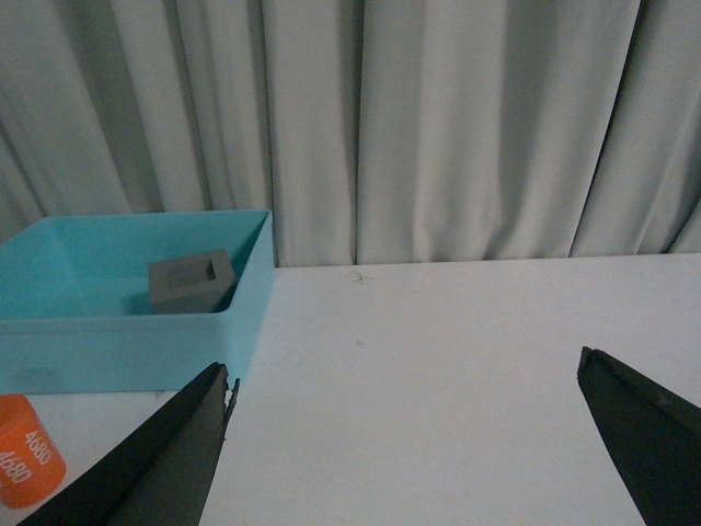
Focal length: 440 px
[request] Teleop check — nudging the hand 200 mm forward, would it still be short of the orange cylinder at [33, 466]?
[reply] No.
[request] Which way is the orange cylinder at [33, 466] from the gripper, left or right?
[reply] left
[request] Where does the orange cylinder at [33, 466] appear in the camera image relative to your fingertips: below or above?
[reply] Below.
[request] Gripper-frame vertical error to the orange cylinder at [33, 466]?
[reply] Down by 231 mm.
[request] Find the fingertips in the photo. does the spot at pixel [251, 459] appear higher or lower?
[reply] Lower.
